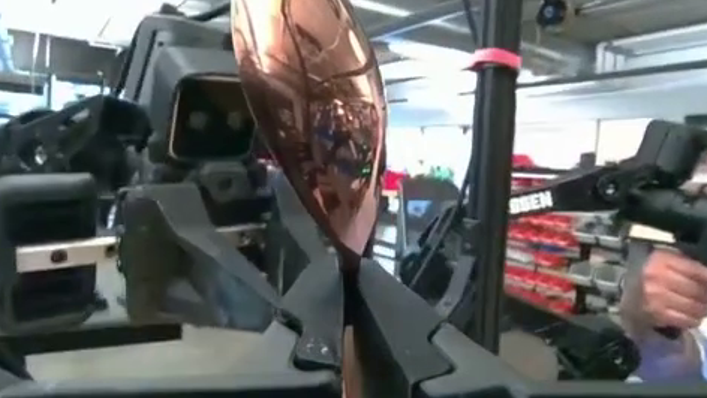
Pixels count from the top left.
- the spot at pixel (208, 277) z distance from camera: 18 centimeters
- the spot at pixel (128, 214) depth estimate: 19 centimeters
- dist the spot at pixel (89, 268) to the copper spoon seen at (315, 90): 16 centimeters
- the copper spoon seen at (315, 90) distance to camera: 9 centimeters
- the spot at pixel (306, 123) depth: 9 centimeters
- line length the spot at pixel (128, 214) to the spot at pixel (24, 285): 5 centimeters
